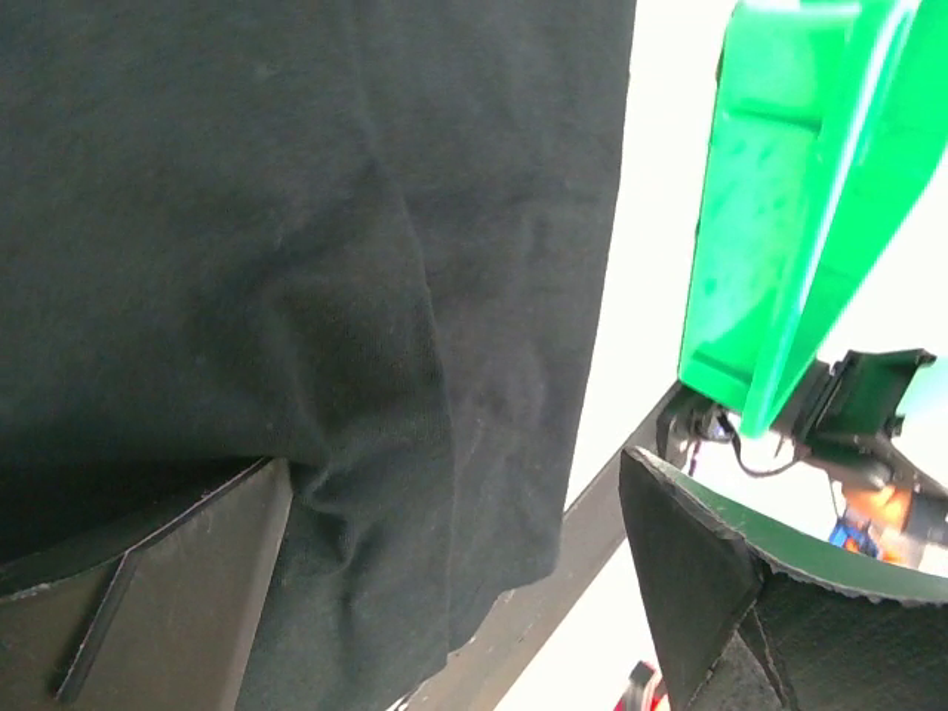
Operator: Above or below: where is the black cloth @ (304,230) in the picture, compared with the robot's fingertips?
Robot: above
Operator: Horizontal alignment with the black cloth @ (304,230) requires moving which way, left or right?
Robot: left
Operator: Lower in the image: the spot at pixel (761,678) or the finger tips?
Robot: the spot at pixel (761,678)
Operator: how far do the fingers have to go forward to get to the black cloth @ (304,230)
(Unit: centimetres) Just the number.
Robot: 2.2
